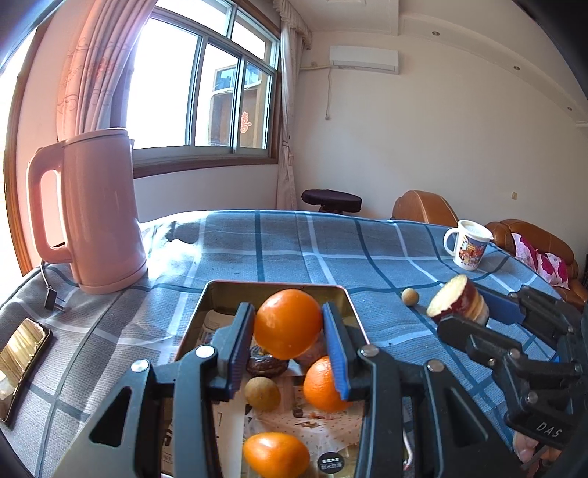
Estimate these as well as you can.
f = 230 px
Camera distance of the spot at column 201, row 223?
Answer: 16 in
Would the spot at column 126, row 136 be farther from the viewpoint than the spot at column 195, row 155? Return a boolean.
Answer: False
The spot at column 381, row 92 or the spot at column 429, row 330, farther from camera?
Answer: The spot at column 381, row 92
